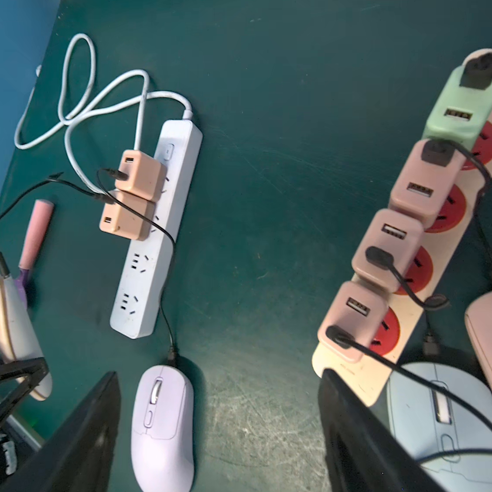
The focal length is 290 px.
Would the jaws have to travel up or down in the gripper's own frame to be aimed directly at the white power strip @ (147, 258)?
down
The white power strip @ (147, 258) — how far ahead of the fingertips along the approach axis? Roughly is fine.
21 cm
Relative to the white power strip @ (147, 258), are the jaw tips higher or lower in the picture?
lower
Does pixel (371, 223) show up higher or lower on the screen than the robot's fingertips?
higher
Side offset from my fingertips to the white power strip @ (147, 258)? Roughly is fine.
left 8 cm
